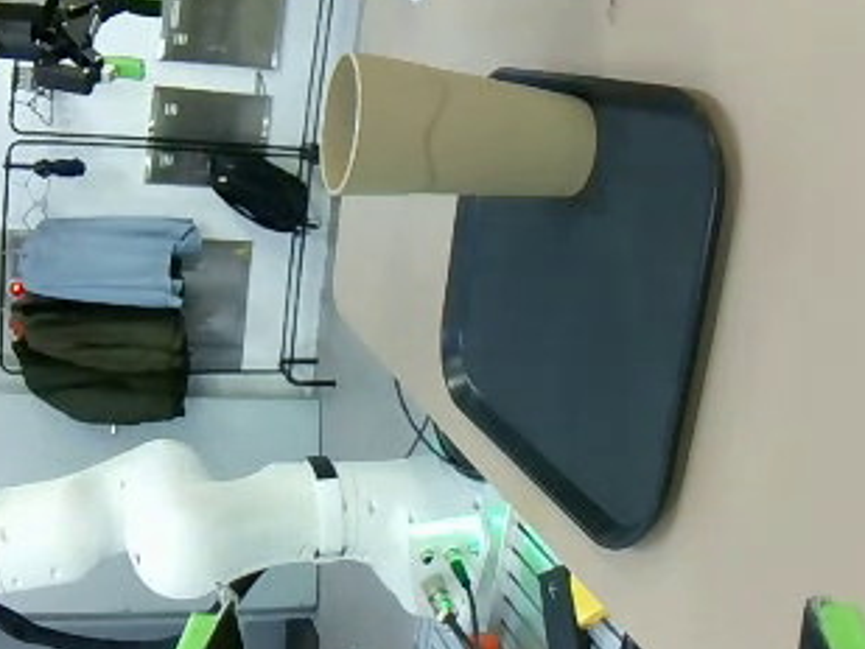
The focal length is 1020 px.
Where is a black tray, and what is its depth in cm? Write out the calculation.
Position in the image: (575, 309)
Edge pixels: (550, 496), (608, 78)
Apparent size = √((608 − 550)² + (496 − 78)²) = 422 px
True size ≈ 26.6 cm
Distance = focal length × true size ÷ apparent size = 1020 × 26.6 ÷ 422 = 64.3 cm
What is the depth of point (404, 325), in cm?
95.5
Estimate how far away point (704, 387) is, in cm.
51.8
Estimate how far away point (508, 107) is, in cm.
59.1
